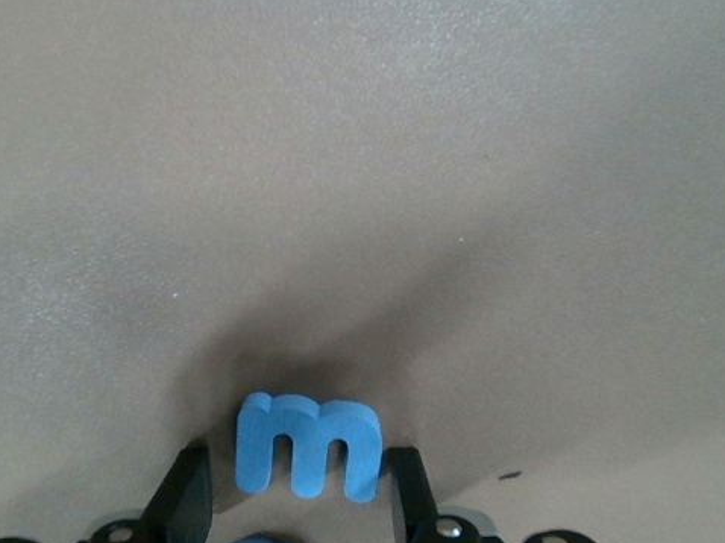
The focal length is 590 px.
I'm checking: the surface at (x=690, y=290) further than 7.6 cm from the camera? Yes
I'm checking: the surface at (x=40, y=480) further than 6.8 cm from the camera? Yes
I'm checking: the surface at (x=379, y=542) further than 40 cm from the camera? No
I'm checking: the surface at (x=352, y=342) further than 30 cm from the camera? No
I'm checking: the surface at (x=554, y=390) further than 30 cm from the camera? No
